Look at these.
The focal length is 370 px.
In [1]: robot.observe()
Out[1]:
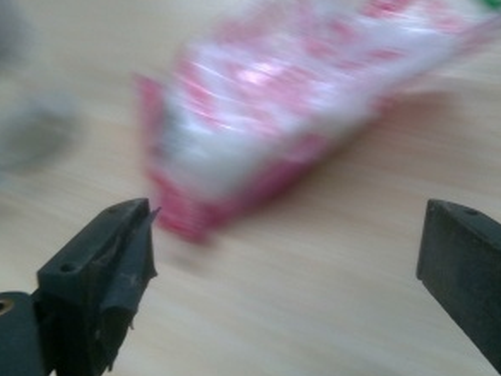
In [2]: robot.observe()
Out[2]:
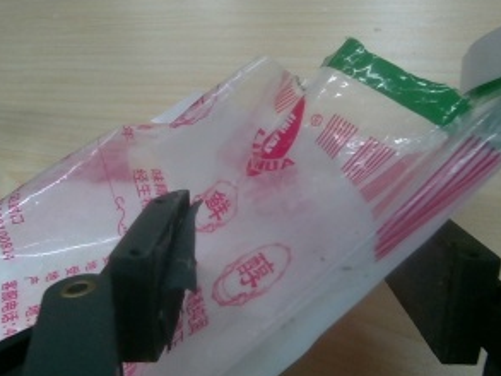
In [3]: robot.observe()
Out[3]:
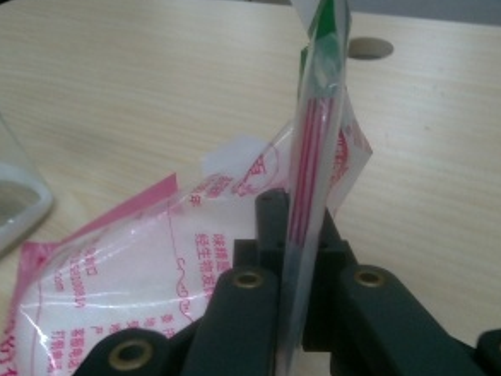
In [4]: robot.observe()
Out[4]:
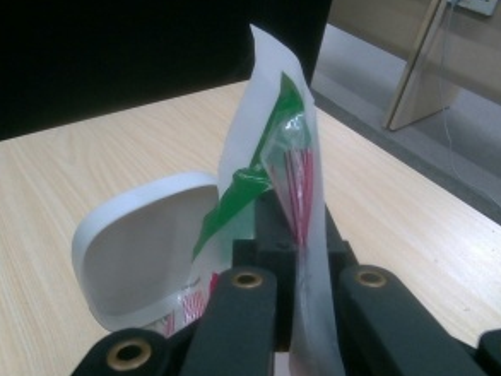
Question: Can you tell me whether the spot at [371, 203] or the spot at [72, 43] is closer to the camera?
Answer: the spot at [371, 203]

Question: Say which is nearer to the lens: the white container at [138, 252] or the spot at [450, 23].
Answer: the white container at [138, 252]

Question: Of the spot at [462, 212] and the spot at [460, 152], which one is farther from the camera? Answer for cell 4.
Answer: the spot at [460, 152]

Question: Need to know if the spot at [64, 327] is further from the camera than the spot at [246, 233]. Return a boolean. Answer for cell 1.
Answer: false

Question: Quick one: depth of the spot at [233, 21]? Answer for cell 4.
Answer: 93.1 cm

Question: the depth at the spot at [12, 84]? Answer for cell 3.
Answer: 36.7 cm

